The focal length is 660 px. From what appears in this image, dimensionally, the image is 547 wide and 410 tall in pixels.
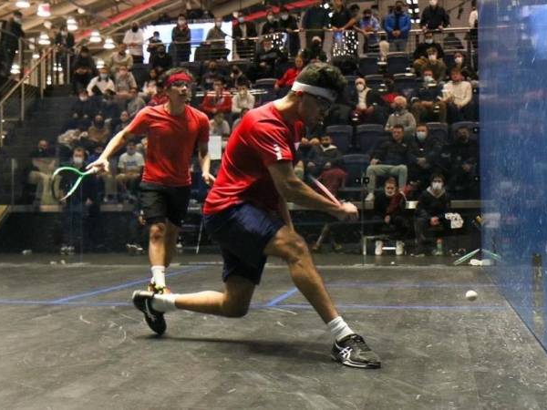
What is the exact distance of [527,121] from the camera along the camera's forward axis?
9.27 feet

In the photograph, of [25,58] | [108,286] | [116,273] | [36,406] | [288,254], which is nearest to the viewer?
[36,406]

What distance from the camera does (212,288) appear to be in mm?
4859

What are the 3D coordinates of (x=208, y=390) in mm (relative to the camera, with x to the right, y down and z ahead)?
(-198, 564, 2016)

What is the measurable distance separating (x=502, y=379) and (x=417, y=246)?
4744 millimetres

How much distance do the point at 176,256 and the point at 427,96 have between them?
342 cm

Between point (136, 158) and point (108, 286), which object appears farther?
point (136, 158)

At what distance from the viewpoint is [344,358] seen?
233 centimetres

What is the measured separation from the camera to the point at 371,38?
34.7 feet

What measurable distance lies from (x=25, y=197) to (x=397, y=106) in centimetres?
450

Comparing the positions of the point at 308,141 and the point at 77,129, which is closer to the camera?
the point at 308,141

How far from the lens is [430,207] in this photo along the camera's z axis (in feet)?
22.0

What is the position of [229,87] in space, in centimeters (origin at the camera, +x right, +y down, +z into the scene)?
(-65, -173, 976)

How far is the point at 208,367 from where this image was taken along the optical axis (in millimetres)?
2317

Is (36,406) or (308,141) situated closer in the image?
(36,406)

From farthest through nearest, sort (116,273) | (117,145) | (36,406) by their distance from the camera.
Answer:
(116,273) > (117,145) > (36,406)

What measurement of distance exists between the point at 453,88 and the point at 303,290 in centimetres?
575

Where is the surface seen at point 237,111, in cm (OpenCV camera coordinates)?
(-45, -117, 825)

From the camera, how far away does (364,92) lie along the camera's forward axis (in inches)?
322

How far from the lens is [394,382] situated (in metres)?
2.08

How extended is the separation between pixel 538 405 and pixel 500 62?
2625 millimetres

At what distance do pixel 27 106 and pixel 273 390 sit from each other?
9352 mm

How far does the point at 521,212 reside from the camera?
304 cm
